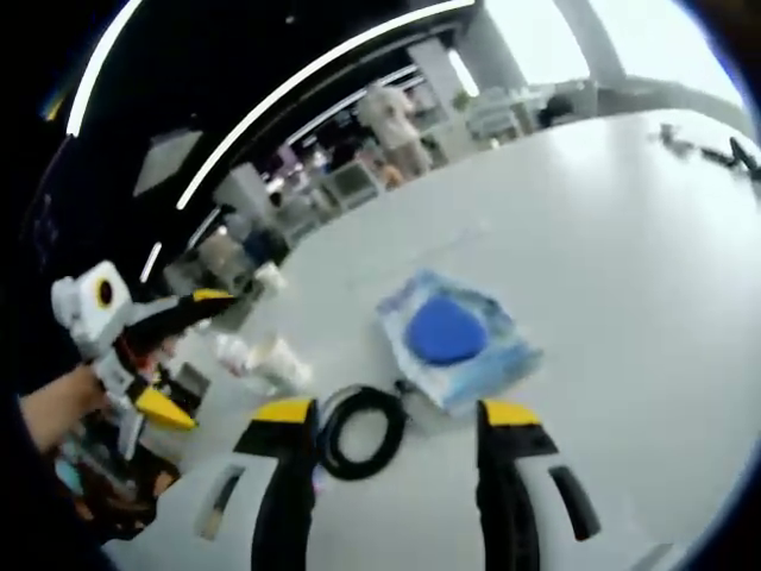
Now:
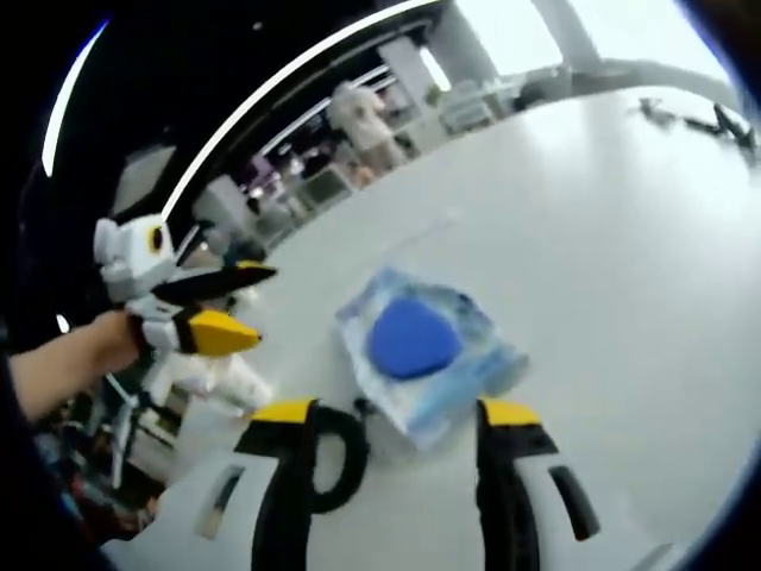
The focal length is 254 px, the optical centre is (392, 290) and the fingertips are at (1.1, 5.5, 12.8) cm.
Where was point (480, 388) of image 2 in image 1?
[502, 375]
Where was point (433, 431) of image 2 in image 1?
[466, 406]
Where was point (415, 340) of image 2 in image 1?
[450, 333]
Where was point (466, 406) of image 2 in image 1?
[490, 388]
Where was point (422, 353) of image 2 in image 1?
[455, 344]
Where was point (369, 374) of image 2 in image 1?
[409, 359]
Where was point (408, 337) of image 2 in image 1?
[444, 330]
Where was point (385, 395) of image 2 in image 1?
[424, 377]
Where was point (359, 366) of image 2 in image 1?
[400, 353]
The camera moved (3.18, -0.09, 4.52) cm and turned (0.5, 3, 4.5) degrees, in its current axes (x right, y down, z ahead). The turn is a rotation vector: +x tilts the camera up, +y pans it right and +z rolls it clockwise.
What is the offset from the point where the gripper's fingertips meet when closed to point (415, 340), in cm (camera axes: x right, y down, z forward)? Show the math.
Match in image 1: (450, 333)
Lens distortion: too large to triangulate
Depth ≈ 22.7 cm
Right of the camera = (x − centre x) × depth / focal length = (415 − 392) × 22.7 / 254 = 2.1 cm
Down from the camera = (y − centre y) × depth / focal length = (340 − 290) × 22.7 / 254 = 4.5 cm
From the fingertips = (right, down, depth) − fingertips = (2.1, 4.5, 22.7) − (1.1, 5.5, 12.8) = (1.0, -1.0, 9.9) cm
Is that point where the fingertips would close? no
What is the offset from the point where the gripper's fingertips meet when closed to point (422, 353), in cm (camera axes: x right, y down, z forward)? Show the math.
Match in image 1: (455, 344)
Lens distortion: too large to triangulate
Depth ≈ 21.2 cm
Right of the camera ≈ 2.6 cm
Down from the camera ≈ 5.4 cm
From the fingertips = (right, down, depth) − fingertips = (2.6, 5.4, 21.2) − (1.1, 5.5, 12.8) = (1.5, -0.1, 8.4) cm
Is that point where the fingertips would close? no
